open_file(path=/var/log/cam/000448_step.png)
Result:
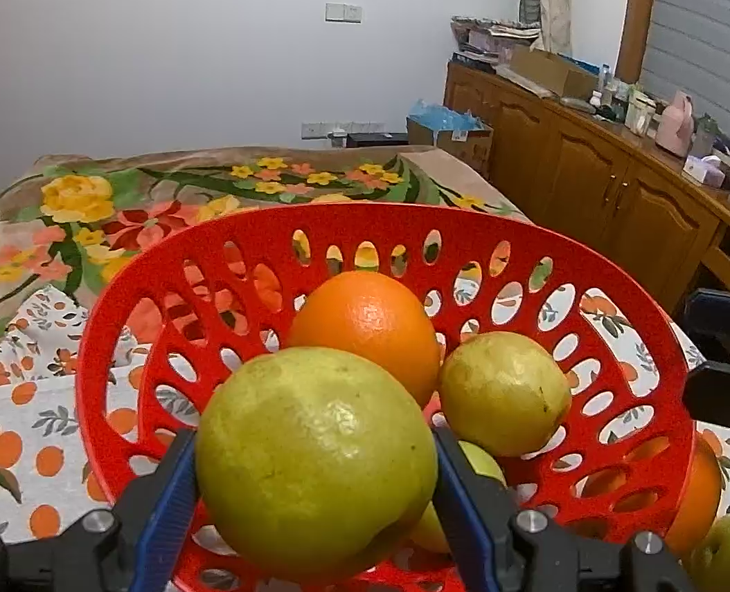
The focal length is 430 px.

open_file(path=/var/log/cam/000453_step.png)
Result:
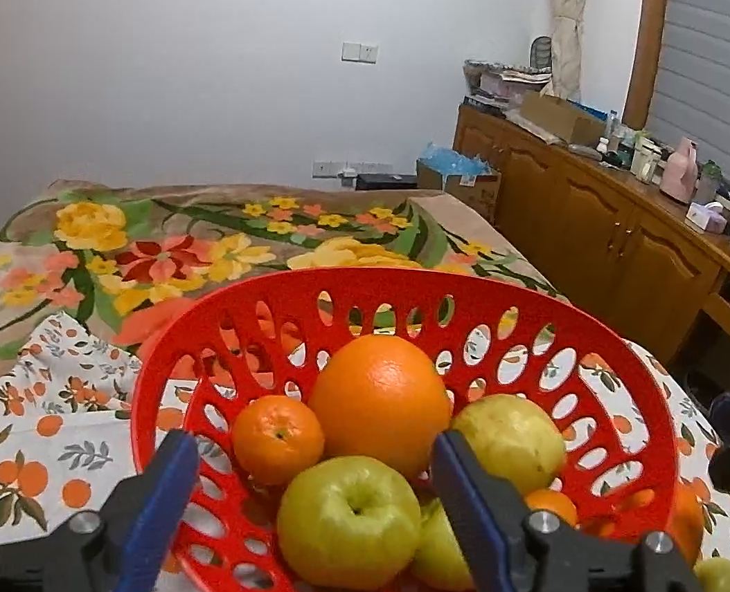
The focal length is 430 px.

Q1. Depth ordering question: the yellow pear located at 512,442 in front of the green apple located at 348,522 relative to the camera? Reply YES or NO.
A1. NO.

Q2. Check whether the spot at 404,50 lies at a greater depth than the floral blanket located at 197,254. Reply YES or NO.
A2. YES.

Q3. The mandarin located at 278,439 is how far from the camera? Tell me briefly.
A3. It's about 7.0 inches away.

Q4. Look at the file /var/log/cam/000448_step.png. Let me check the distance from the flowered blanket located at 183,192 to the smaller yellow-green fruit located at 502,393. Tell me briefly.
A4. 39.5 inches or so.

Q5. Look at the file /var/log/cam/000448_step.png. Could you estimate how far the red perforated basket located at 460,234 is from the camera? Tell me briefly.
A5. Roughly 9.8 inches.

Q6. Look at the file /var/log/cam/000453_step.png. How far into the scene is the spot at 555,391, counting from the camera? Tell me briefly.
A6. Maybe 9.2 inches.

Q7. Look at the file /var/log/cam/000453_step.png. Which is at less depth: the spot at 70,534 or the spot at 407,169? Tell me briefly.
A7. The spot at 70,534.

